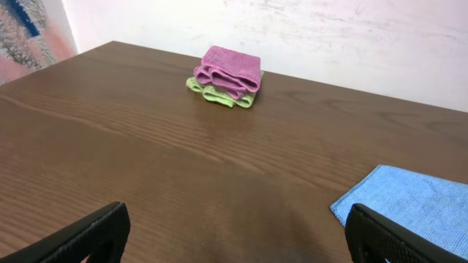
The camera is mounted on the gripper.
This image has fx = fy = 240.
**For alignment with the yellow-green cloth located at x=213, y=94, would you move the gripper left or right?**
Left.

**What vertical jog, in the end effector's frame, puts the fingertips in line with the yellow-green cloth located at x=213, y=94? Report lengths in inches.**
In the gripper frame, the vertical correction needed to align with the yellow-green cloth located at x=213, y=94 is 2.4in down.

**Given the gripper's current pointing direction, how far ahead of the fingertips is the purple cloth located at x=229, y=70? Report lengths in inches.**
14.1in along the approach axis.

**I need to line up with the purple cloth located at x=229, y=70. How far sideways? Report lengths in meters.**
0.010m left to line up with the purple cloth located at x=229, y=70.

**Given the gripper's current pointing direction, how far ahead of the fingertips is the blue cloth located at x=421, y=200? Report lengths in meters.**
Estimated 0.170m.

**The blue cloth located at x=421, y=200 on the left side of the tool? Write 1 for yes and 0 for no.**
0

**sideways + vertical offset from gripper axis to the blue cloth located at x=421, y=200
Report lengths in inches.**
To center the blue cloth located at x=421, y=200 on the tool axis, the gripper moves 9.7in right and 5.8in down.

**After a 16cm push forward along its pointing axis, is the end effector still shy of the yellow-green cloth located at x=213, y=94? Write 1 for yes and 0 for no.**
1

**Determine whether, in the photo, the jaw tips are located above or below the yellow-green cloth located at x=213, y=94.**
In the photo, the jaw tips are below the yellow-green cloth located at x=213, y=94.

